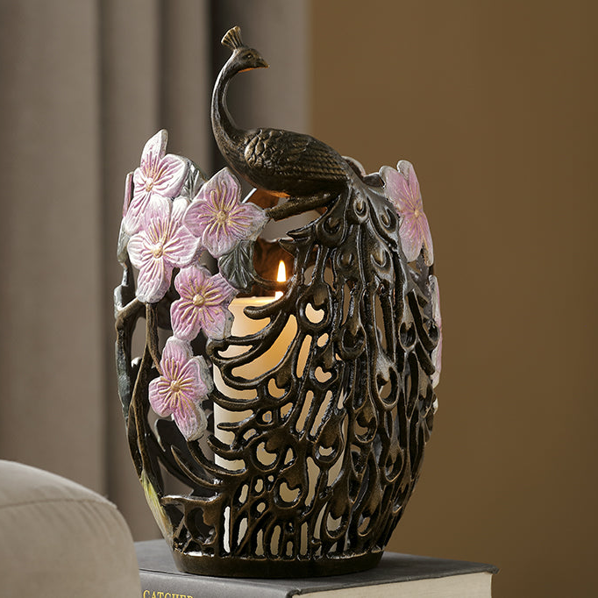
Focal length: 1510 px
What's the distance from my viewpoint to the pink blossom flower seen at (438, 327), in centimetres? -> Looks like 95.9 centimetres.
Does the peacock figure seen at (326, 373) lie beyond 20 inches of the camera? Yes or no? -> yes
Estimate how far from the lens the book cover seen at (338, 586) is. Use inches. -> Close to 34.2 inches.
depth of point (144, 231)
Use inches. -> The depth is 36.5 inches.
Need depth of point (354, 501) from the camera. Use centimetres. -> Around 91.6 centimetres.
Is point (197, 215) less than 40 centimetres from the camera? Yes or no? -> no
